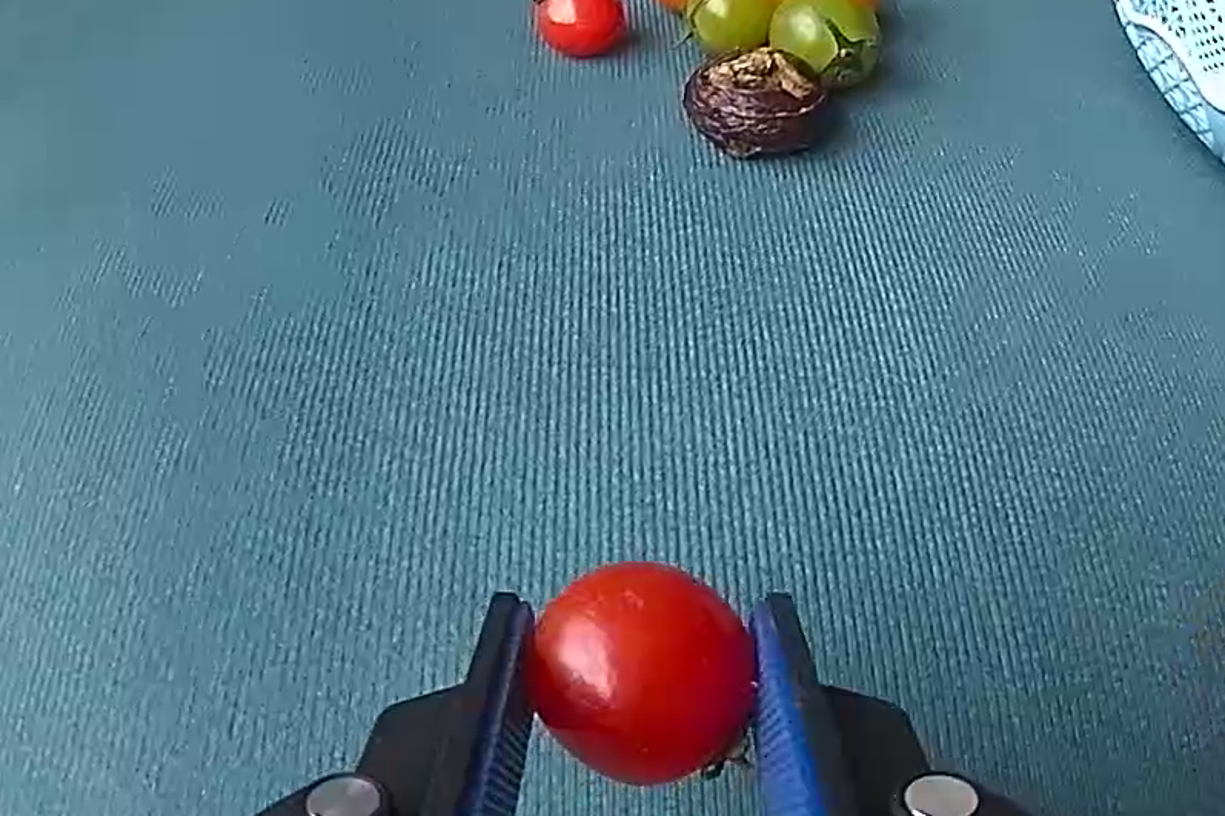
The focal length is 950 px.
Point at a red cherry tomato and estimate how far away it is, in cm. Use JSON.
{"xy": [640, 667], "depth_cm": 10.5}
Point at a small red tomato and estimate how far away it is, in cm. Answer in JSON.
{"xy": [580, 16], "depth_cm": 28.4}
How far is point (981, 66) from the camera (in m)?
0.30
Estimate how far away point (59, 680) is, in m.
0.16
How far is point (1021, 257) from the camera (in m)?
0.24
